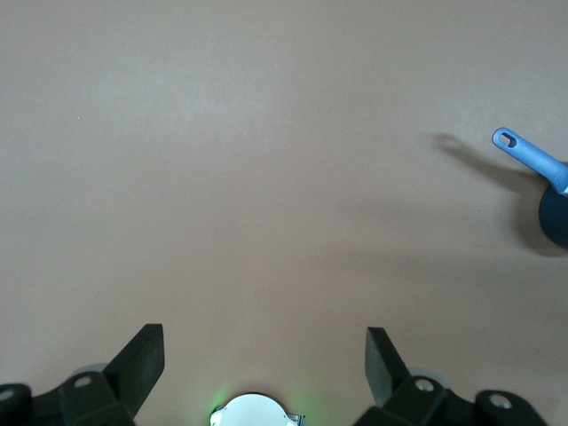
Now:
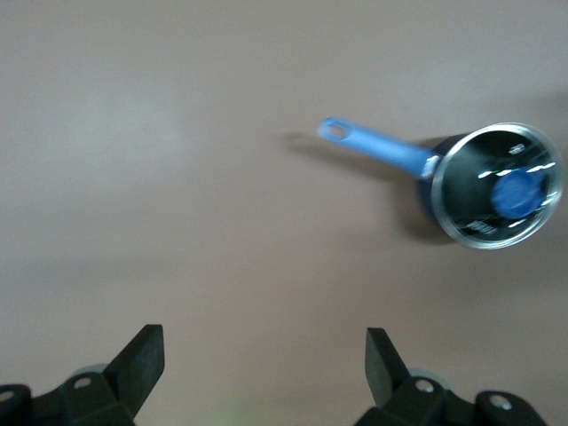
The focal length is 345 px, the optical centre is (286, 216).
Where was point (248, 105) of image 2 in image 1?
[413, 102]
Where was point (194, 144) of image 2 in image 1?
[359, 126]
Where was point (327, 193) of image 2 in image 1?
[460, 192]
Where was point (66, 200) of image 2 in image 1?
[233, 152]
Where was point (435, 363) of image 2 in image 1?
[513, 359]
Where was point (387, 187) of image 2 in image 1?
[512, 197]
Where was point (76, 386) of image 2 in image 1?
on the gripper
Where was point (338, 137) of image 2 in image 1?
[506, 145]
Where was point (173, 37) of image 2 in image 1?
[366, 31]
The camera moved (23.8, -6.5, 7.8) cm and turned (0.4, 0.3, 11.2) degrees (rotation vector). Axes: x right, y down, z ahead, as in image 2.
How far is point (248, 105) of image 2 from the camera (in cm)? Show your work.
Same point in image 1: (413, 102)
Lens distortion: small
Without the rotation = (413, 102) rotated by (-0.4, -0.3, -11.2) degrees = (386, 83)
Parallax in x = 386 − 248 = 138 px
Pixels from centre = 386 − 286 = 100 px
Depth = (focal length × move right − pixels from centre × move ahead) ÷ parallax = (345 × 23.8 − 100 × 7.8) ÷ 138 = (8211 − 780) ÷ 138 = 7431 ÷ 138 = 53.8 cm
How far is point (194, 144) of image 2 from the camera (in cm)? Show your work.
Same point in image 1: (359, 126)
Lens distortion: small
Without the rotation = (359, 126) rotated by (-0.4, -0.3, -11.2) degrees = (338, 116)
Parallax in x = 338 − 194 = 144 px
Pixels from centre = 338 − 286 = 52 px
Depth = (focal length × move right − pixels from centre × move ahead) ÷ parallax = (345 × 23.8 − 52 × 7.8) ÷ 144 = (8211 − 405.6) ÷ 144 = 7805.4 ÷ 144 = 54.2 cm
